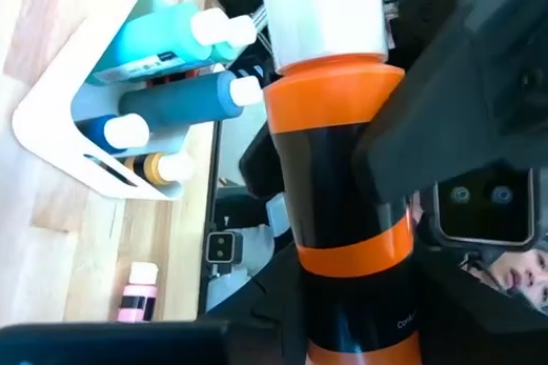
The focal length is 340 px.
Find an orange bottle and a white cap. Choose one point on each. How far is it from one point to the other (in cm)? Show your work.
Orange bottle: at (353, 232), depth: about 7.5 cm
White cap: at (318, 27), depth: about 6.9 cm
Difference in the image plane: about 4.3 cm
Depth difference = 7.5 - 6.9 = 0.6 cm
Distance = sqrt(difference in the image plane^2 + depth difference^2) = sqrt(4.3^2 + 0.6^2) = 4.3 cm
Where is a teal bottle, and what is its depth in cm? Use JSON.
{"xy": [166, 40], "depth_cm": 29.8}
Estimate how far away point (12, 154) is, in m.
0.286
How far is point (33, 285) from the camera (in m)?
0.293
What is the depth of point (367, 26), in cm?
7.0
